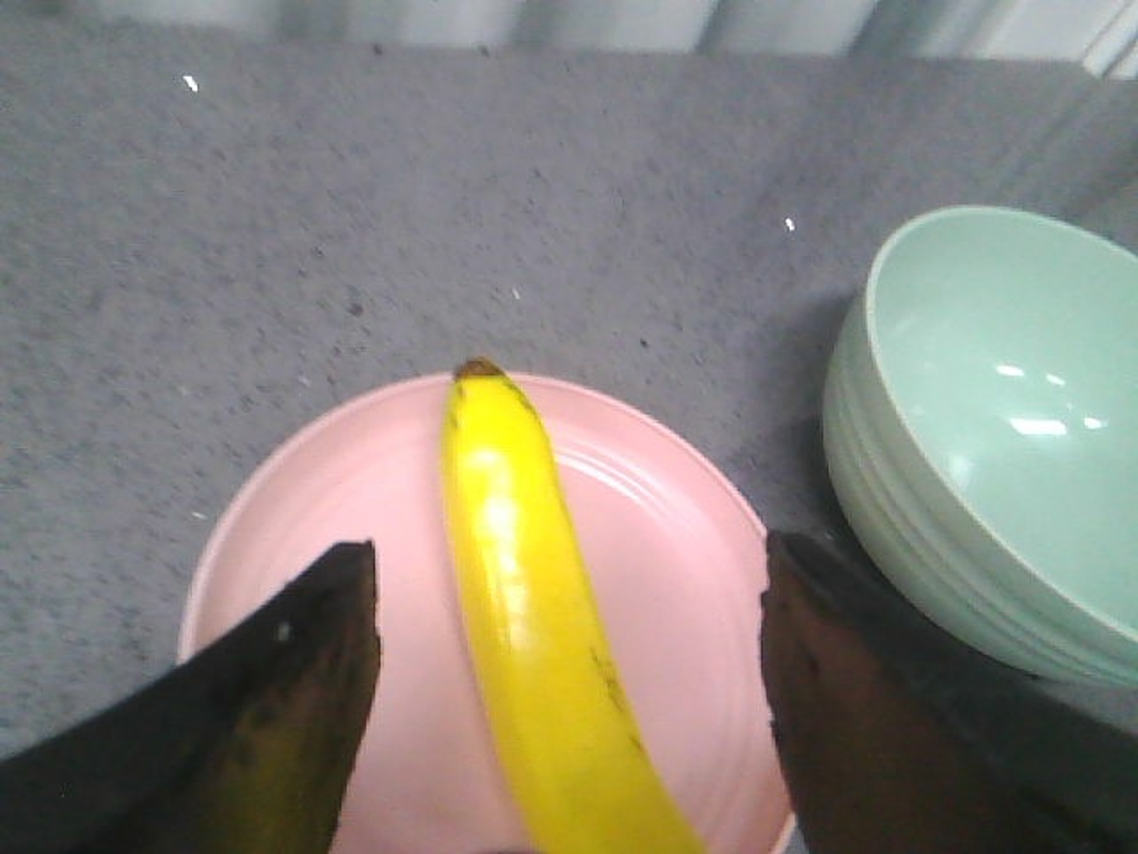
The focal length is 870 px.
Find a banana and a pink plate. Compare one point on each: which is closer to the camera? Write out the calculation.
Banana: pixel (536, 623), depth ≈ 23.2 cm
Pink plate: pixel (685, 536), depth ≈ 32.2 cm
Compare the depths: 23.2 < 32.2
Answer: banana
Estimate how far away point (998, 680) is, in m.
0.078
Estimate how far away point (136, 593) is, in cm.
26.9
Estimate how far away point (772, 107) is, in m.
0.549
